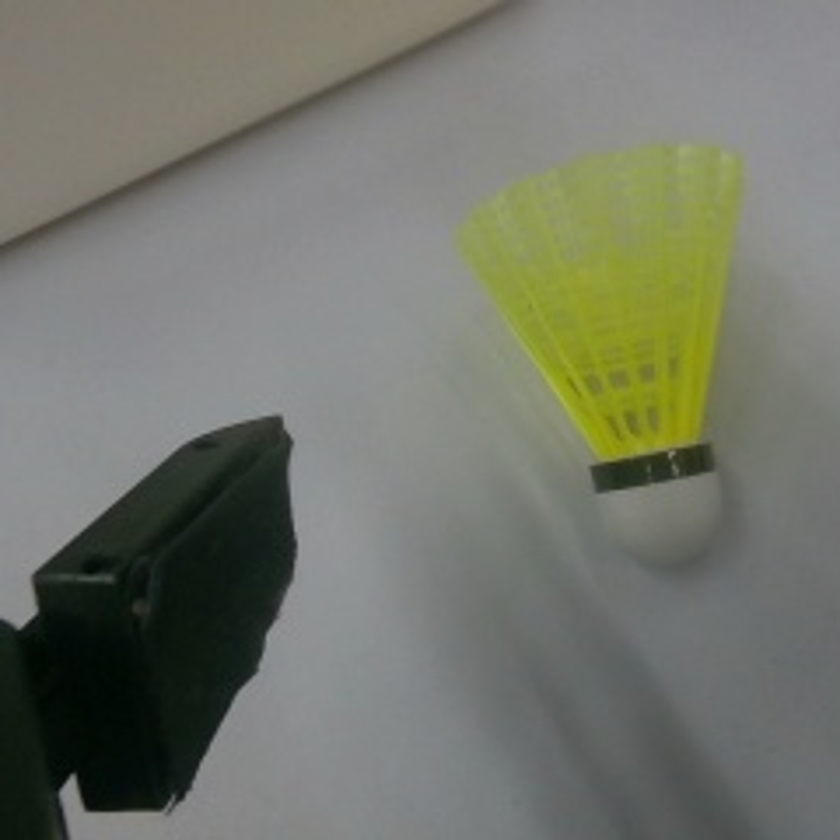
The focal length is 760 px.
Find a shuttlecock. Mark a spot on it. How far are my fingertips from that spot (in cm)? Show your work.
Where the fingertips would meet: pixel (569, 463), depth ≈ 11.2 cm
Shuttlecock: pixel (635, 351), depth ≈ 15.3 cm
Forward = object depth - fingertip depth = 15.3 - 11.2 = 4.1 cm
Right of the fingertips ≈ 1.6 cm
Down from the fingertips ≈ -2.0 cm
Total distance = √(forward² + right² + down²) = √(4.1² + 1.6² + (-2.0)²) = 4.8 cm
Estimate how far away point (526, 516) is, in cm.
17.6
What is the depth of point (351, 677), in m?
0.164
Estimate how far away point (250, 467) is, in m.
0.085
